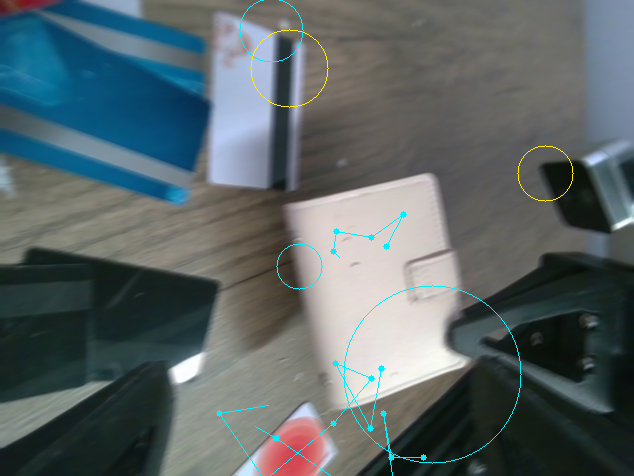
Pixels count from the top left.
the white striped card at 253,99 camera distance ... 21 cm
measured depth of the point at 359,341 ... 19 cm
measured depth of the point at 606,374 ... 18 cm
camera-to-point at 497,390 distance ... 8 cm
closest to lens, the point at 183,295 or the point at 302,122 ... the point at 183,295
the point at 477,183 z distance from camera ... 36 cm
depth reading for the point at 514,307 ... 19 cm
